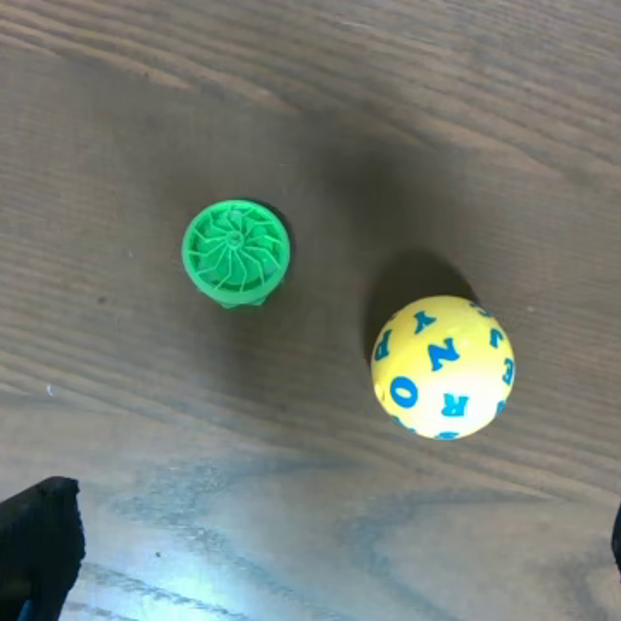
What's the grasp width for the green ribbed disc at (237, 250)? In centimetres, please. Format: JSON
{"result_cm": 5.2}
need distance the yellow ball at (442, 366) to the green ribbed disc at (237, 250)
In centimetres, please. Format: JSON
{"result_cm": 11.2}
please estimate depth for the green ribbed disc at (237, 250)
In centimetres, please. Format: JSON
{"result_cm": 27.1}
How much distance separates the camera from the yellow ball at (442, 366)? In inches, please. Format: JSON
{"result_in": 9.2}
